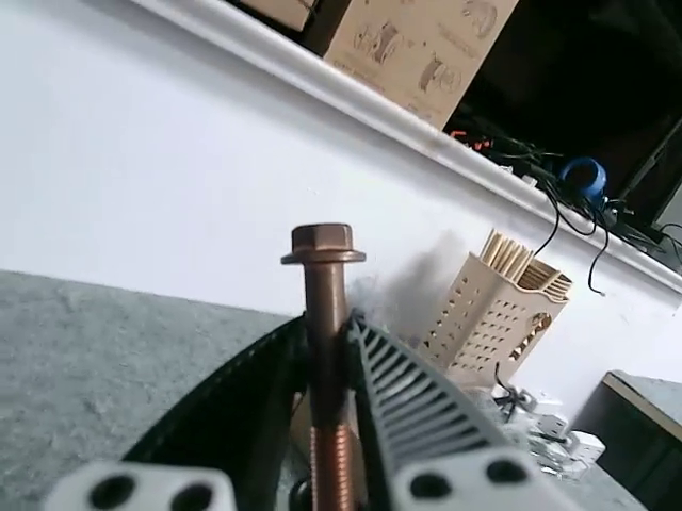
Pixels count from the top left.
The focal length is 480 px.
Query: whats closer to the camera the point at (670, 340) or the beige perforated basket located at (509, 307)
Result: It's the beige perforated basket located at (509, 307).
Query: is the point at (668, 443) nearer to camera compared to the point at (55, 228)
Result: No.
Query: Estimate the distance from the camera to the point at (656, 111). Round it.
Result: Somewhere near 113 cm.
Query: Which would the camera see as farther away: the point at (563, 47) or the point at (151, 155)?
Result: The point at (563, 47) is the farther one.
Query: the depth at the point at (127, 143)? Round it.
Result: Around 39 cm.
